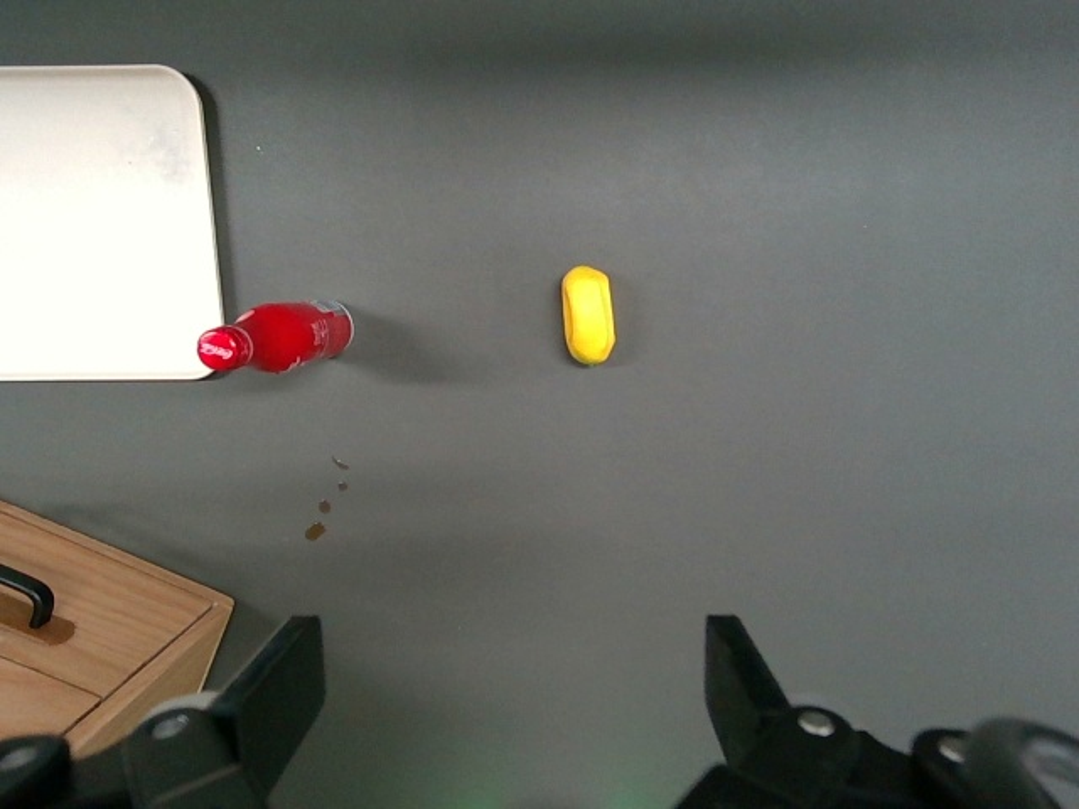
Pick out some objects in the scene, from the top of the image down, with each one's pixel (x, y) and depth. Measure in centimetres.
- white tray: [108, 268]; 57.9 cm
- yellow block: [585, 290]; 52.9 cm
- red bottle: [277, 337]; 45.4 cm
- wooden drawer box: [125, 634]; 53.5 cm

